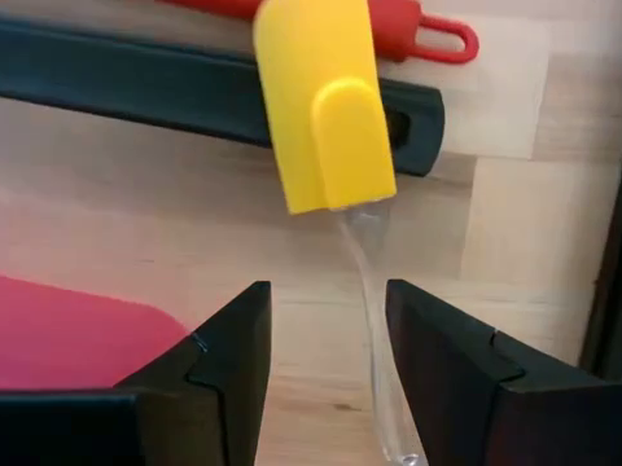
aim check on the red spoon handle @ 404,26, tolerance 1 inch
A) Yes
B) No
B

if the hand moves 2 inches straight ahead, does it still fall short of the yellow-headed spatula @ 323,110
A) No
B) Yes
A

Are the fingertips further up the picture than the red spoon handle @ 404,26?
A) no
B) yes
A

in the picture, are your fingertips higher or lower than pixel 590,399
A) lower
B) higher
B

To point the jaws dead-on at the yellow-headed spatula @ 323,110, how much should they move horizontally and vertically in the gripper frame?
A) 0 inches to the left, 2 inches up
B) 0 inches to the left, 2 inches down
A

